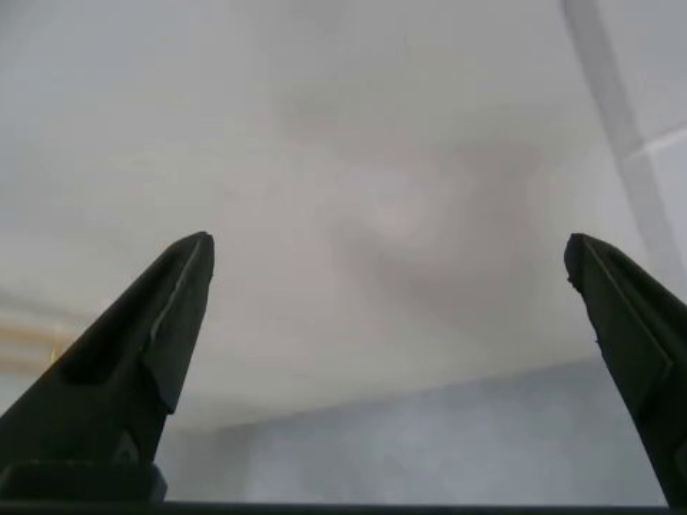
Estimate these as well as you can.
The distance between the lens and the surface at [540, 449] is 66.3 centimetres.
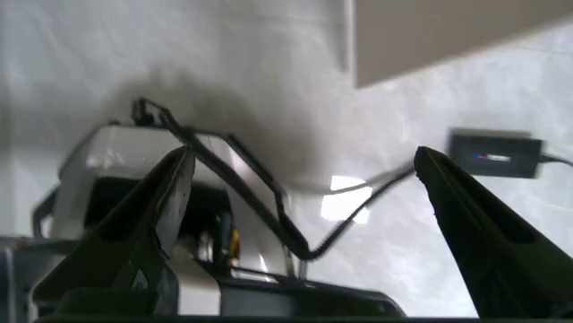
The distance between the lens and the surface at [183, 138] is 51.5 centimetres.
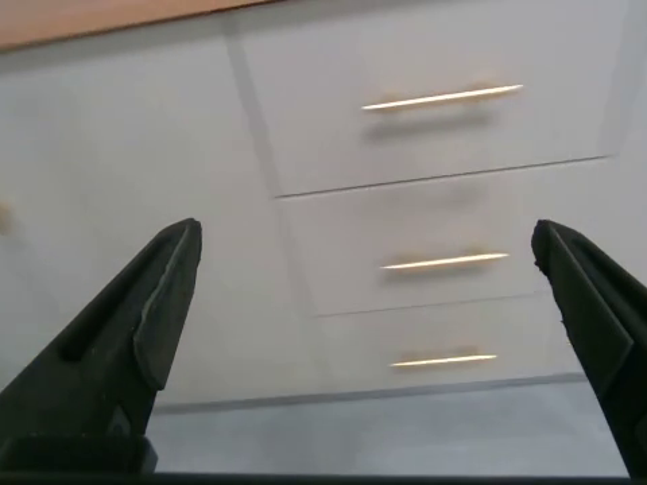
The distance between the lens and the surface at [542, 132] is 48.5 centimetres.
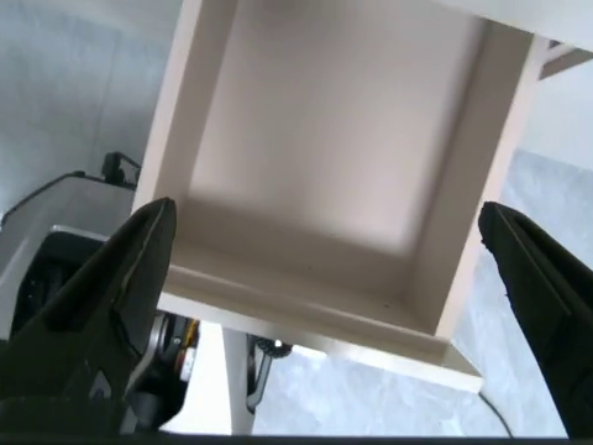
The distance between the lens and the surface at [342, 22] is 50.2 centimetres.
